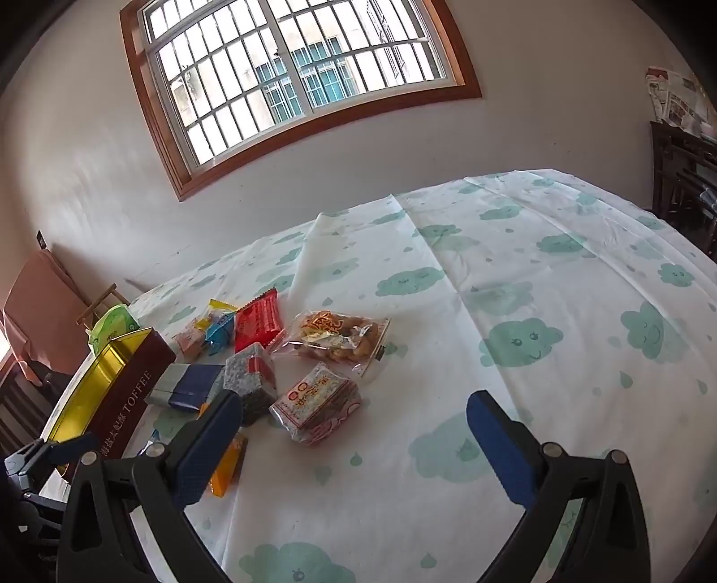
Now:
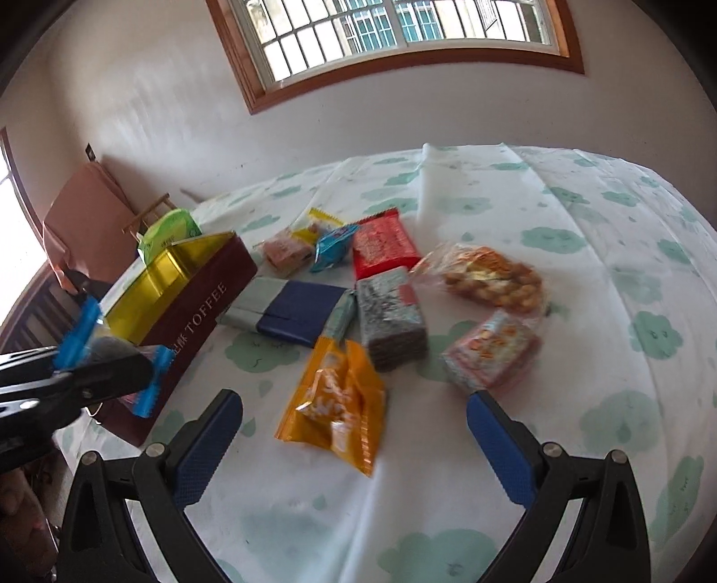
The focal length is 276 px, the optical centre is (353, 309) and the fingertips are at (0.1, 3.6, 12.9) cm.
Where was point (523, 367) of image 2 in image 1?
[341, 408]
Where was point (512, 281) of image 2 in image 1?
[342, 336]
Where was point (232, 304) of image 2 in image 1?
[154, 387]
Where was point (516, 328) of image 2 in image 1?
[329, 377]
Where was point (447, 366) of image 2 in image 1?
[276, 415]
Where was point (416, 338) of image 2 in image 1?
[258, 397]
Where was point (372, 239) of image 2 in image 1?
[249, 321]
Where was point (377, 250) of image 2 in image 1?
[253, 329]
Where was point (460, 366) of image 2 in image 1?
[281, 414]
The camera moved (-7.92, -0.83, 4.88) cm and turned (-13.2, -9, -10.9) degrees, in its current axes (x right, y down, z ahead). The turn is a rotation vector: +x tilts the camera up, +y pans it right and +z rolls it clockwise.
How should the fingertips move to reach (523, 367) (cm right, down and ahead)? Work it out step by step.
In image 1: (341, 408)
Lens distortion: too large to triangulate
Depth by eye ≈ 12.4 cm
Right of the camera ≈ 9.0 cm
Down from the camera ≈ 3.1 cm
From the fingertips = (right, down, depth) - fingertips = (9.0, 3.1, 12.4) - (0.1, 3.6, 12.9) = (8.9, -0.5, -0.5) cm
Between the fingers? no
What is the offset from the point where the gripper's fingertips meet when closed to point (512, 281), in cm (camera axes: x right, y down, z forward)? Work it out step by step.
In image 1: (342, 336)
Lens distortion: too large to triangulate
Depth by eye ≈ 15.9 cm
Right of the camera ≈ 10.4 cm
Down from the camera ≈ -1.8 cm
From the fingertips = (right, down, depth) - fingertips = (10.4, -1.8, 15.9) - (0.1, 3.6, 12.9) = (10.3, -5.4, 3.0) cm
Between the fingers? no
